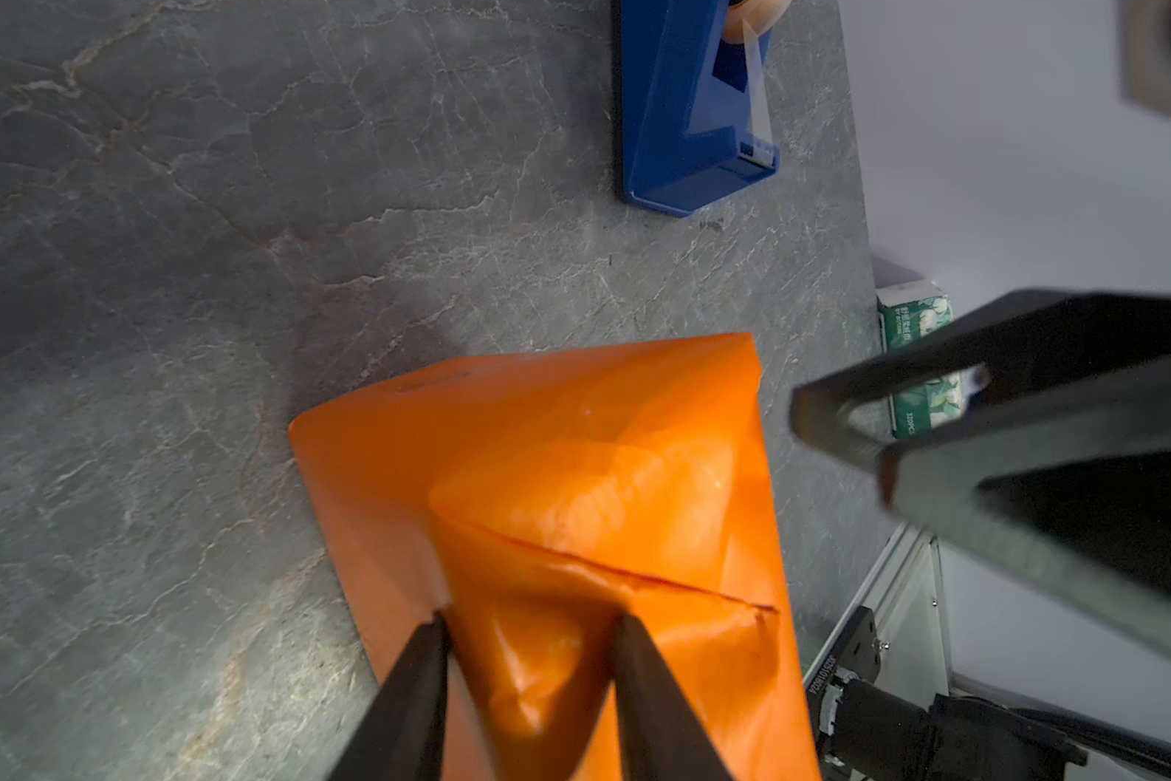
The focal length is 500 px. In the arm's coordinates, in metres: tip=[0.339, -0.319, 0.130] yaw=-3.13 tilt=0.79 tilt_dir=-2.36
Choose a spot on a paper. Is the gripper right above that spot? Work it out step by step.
Paper: pixel (564, 505)
Going straight down, the gripper lands at: (511, 656)
Error right in the image ~ 0.000 m
Error up in the image ~ 0.028 m
Image right, in the arm's axes = (cos(yaw), sin(yaw)) = (cos(-3.13), sin(-3.13)) = (-1.000, -0.012)
Image up, in the arm's axes = (-sin(yaw), cos(yaw)) = (0.012, -1.000)
Move = error right * image right + error up * image up = 0.000 * (-1.000, -0.012) + 0.028 * (0.012, -1.000) = (0.000, -0.028) m
New position = tip + move = (0.339, -0.319) + (0.000, -0.028) = (0.339, -0.347) m
Distance to move = sqrt(0.000**2 + (-0.028)**2) = 0.028 m
Lined up (within 0.02 m)? 0.028 >= 0.02, so no
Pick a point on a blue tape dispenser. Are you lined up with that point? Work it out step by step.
Blue tape dispenser: pixel (689, 83)
Going straight down, the gripper lands at: (511, 656)
Error right in the image ~ 0.153 m
Error up in the image ~ 0.187 m
Image right, in the arm's axes = (cos(yaw), sin(yaw)) = (cos(-3.13), sin(-3.13)) = (-1.000, -0.012)
Image up, in the arm's axes = (-sin(yaw), cos(yaw)) = (0.012, -1.000)
Move = error right * image right + error up * image up = 0.153 * (-1.000, -0.012) + 0.187 * (0.012, -1.000) = (-0.151, -0.189) m
New position = tip + move = (0.339, -0.319) + (-0.151, -0.189) = (0.188, -0.508) m
Distance to move = sqrt((-0.151)**2 + (-0.189)**2) = 0.242 m
Lined up (within 0.02 m)? 0.242 >= 0.02, so no
